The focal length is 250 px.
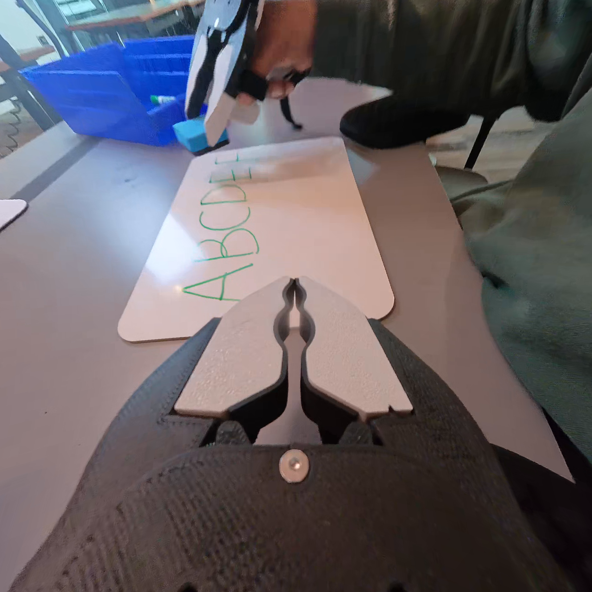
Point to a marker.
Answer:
(163,100)

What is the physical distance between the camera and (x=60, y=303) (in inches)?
9.30

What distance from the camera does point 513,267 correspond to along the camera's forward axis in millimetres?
165

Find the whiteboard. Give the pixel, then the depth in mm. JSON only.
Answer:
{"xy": [320, 224], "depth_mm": 263}

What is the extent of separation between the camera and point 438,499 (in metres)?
0.045

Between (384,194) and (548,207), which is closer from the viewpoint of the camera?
(548,207)

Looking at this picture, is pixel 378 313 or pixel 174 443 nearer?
pixel 174 443

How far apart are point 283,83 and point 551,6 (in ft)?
0.871

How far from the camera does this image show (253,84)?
0.268 meters

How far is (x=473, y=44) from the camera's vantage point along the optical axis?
0.876 ft

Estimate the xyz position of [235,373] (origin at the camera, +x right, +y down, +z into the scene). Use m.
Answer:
(-0.018, 0.023, 0.074)

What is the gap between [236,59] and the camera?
240 mm

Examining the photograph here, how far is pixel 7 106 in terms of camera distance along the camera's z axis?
10.693 feet

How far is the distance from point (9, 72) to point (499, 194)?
8.070ft

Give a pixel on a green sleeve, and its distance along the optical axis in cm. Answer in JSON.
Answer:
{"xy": [528, 256], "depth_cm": 15.9}

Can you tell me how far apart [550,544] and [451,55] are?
1.346 feet

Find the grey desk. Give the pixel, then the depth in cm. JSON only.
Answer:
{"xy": [70, 288], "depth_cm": 24.7}

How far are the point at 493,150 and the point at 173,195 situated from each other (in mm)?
2141

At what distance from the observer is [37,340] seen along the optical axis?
0.700ft

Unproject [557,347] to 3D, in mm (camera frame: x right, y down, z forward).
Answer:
(137, 27, 130)

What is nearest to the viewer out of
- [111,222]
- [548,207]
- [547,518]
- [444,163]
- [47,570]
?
[47,570]
